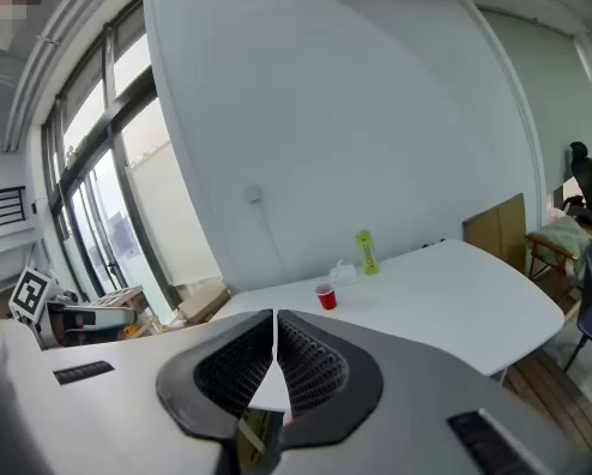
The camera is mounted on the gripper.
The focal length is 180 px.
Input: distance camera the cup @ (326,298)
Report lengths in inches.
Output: The cup @ (326,298) sits about 23.6 in away.
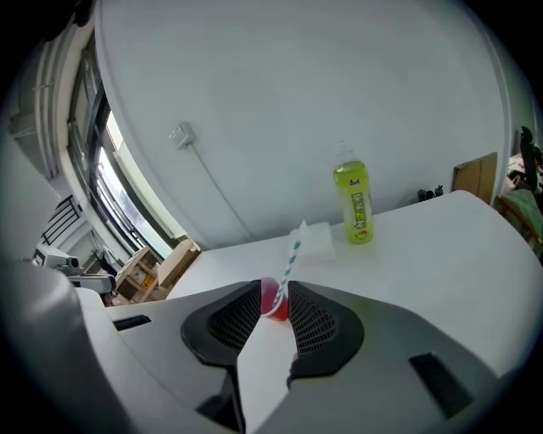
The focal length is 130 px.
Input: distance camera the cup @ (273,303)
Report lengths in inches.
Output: The cup @ (273,303) sits about 7.0 in away.
